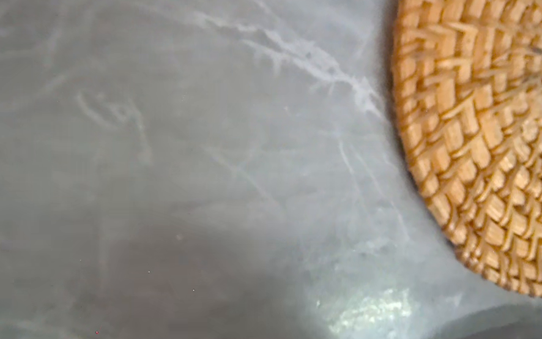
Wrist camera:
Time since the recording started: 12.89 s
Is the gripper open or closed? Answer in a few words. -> Can't tell; no gripper is visible.
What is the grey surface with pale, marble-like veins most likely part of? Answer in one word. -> Table
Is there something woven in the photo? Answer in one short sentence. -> Yes, there is something woven at the right.
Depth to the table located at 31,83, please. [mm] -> 82 millimetres
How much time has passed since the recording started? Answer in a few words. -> 12.89 s
